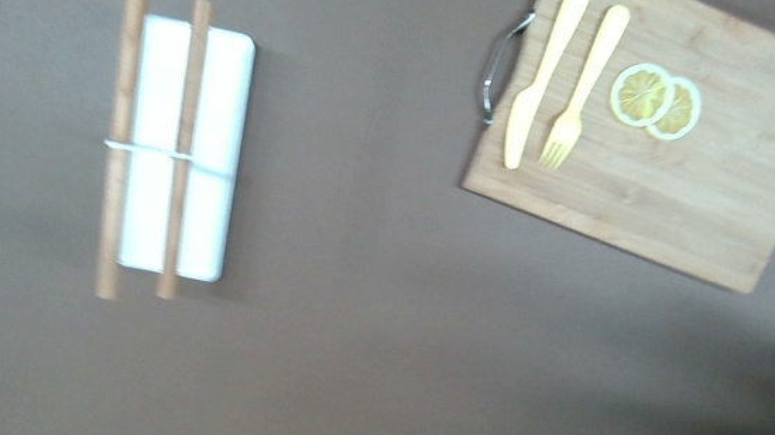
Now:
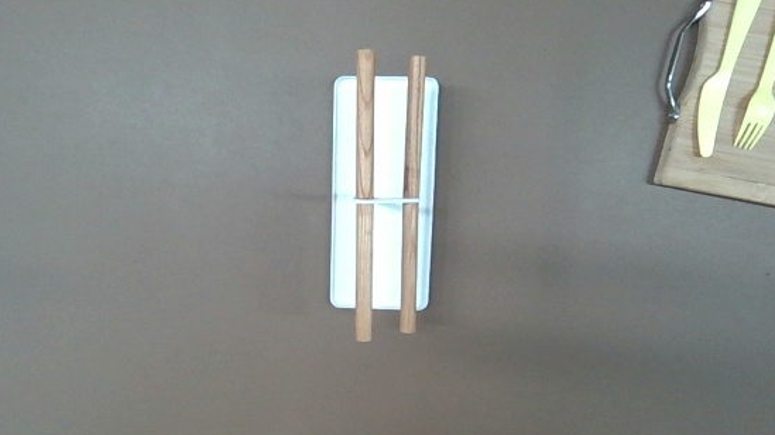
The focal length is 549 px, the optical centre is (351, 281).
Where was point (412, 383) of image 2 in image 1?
[195, 357]
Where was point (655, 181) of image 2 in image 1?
[464, 186]
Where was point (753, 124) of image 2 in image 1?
[557, 144]
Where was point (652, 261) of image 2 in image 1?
[452, 267]
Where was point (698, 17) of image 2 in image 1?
[521, 27]
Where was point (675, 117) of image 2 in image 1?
[488, 124]
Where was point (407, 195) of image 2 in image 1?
[178, 150]
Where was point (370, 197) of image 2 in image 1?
[126, 141]
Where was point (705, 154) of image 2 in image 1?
[510, 166]
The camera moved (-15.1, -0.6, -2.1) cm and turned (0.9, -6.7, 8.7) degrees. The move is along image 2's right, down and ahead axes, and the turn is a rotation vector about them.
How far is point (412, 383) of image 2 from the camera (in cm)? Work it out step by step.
In image 1: (195, 357)
Lens distortion: small
With the camera's turn undone = (195, 357) rotated by (-0.9, 6.7, -8.7) degrees = (275, 381)
Shift in x = 275 - 412 = -137 px
Pixels from centre = 275 - 351 = -76 px
Depth = (focal length * move right - pixels from centre * move ahead) / shift = (549 * (-15.1) - (-76) * (-2.1)) / (-137) = (-8289.9 - 159.6) / (-137) = -8449.5 / (-137) = 61.7 cm
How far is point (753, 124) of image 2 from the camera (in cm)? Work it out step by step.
In image 1: (557, 144)
Lens distortion: small
With the camera's turn undone = (557, 144) rotated by (-0.9, 6.7, -8.7) degrees = (608, 111)
Shift in x = 608 - 753 = -145 px
Pixels from centre = 608 - 351 = 257 px
Depth = (focal length * move right - pixels from centre * move ahead) / shift = (549 * (-15.1) - 257 * (-2.1)) / (-145) = (-8289.9 - (-539.7)) / (-145) = -7750.2 / (-145) = 53.4 cm
